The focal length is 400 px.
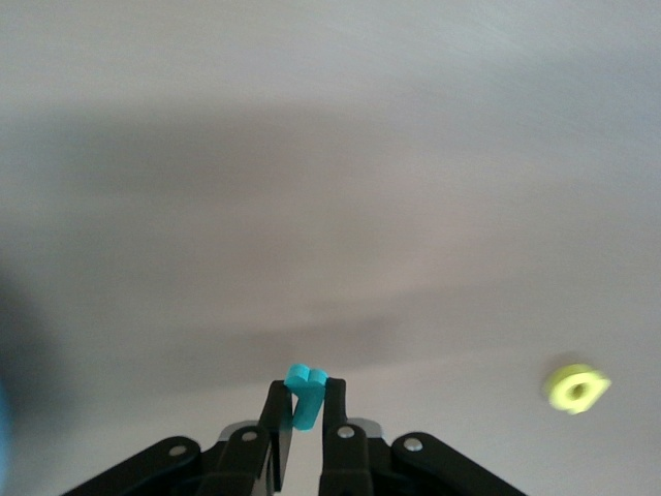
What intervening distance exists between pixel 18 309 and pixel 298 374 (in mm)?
127

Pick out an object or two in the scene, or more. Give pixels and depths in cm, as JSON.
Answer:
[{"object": "teal letter", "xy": [305, 394], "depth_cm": 15.5}]

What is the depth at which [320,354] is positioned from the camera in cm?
19.6

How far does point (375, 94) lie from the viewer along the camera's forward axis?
15.3 centimetres

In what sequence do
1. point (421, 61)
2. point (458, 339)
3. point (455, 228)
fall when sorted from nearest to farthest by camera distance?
point (421, 61) → point (455, 228) → point (458, 339)

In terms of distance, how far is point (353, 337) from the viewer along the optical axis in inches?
7.62

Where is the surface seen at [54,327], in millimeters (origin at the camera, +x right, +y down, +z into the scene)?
(-125, 33, 177)

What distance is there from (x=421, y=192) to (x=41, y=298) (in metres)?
0.170

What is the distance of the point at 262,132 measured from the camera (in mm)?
154

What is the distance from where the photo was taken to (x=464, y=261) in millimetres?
183

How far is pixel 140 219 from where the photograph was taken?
0.163 meters

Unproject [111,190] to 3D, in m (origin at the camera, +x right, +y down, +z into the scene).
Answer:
(-0.088, -0.025, 0.158)

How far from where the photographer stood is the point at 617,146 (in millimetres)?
169

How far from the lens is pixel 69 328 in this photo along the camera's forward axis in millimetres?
178

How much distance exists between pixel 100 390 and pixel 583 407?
24.9 centimetres

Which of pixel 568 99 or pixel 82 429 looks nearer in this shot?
pixel 568 99

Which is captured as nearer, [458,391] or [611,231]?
[611,231]

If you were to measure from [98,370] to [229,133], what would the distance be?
12.9cm
